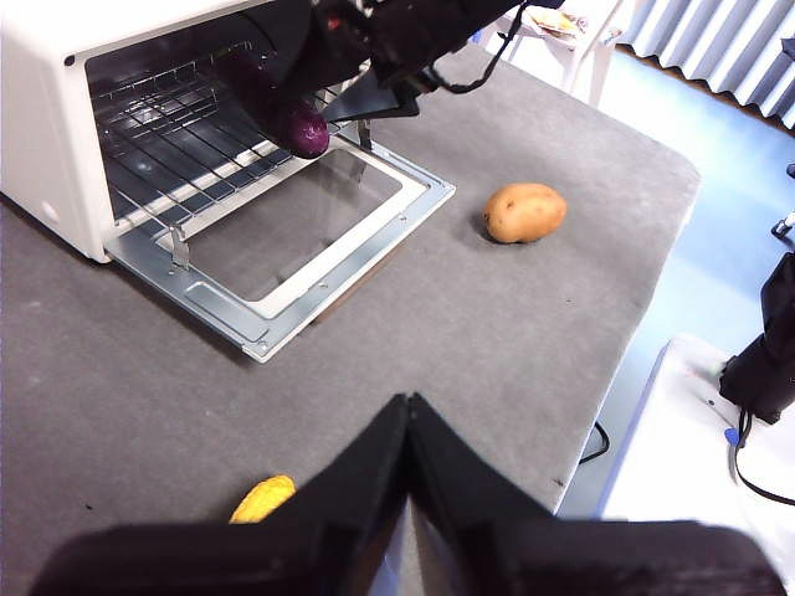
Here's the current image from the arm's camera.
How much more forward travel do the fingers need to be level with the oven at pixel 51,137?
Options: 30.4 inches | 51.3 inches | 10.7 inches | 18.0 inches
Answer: 10.7 inches
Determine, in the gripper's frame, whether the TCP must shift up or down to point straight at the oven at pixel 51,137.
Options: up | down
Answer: up
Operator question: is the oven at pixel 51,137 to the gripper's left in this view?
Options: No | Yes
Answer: Yes
